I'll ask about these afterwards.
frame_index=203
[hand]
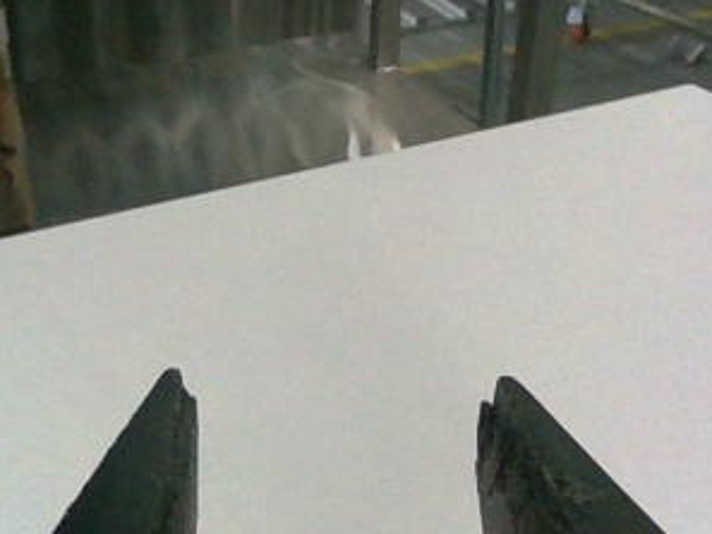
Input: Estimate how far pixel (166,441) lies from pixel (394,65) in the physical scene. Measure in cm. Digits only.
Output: 148.0
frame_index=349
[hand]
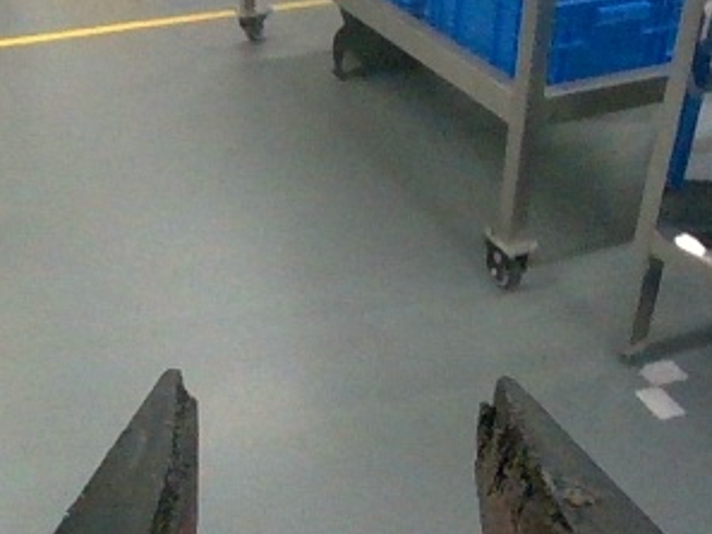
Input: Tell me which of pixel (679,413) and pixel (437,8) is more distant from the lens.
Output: pixel (437,8)
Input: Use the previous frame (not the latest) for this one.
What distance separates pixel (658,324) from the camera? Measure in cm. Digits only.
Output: 55.4
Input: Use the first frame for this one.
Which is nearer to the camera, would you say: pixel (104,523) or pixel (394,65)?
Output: pixel (104,523)
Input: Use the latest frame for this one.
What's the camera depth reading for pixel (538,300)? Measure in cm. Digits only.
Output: 187.4
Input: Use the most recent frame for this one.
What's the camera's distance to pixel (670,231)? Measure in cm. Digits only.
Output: 157.0
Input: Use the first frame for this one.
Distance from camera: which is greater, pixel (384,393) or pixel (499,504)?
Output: pixel (384,393)
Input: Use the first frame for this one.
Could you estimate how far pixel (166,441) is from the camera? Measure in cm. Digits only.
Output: 8.3
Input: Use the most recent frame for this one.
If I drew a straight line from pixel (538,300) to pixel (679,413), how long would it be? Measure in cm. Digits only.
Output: 34.4
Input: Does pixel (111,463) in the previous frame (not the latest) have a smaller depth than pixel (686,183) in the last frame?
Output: yes
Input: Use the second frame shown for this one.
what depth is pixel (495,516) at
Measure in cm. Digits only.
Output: 9.3
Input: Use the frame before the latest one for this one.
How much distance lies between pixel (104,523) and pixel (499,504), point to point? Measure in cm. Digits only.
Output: 3.8
